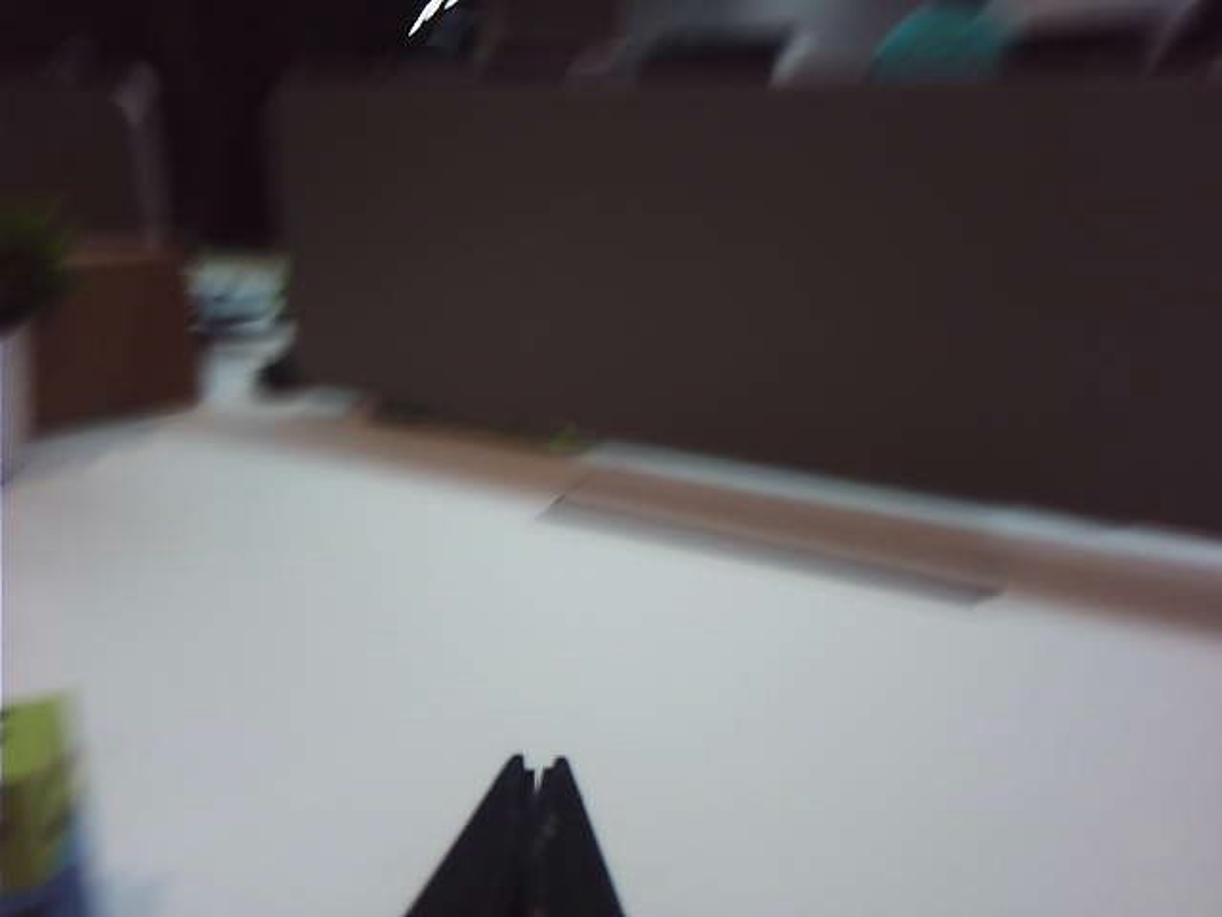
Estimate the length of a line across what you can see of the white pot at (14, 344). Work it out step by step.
Physical size ≈ 13.6 cm
Edge pixels: (16, 329), (16, 469)
Apparent size = 469 − 329 = 140 px
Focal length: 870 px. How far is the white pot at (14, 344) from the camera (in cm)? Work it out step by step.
Depth = focal length × physical size / apparent size = 870 × 13.6 / 140 = 84.5 cm
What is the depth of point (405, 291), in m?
0.921
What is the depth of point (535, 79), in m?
0.780
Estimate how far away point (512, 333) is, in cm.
88.1
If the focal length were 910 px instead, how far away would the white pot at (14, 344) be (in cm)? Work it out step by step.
Depth = focal length × physical size / apparent size = 910 × 13.6 / 140 = 88.4 cm
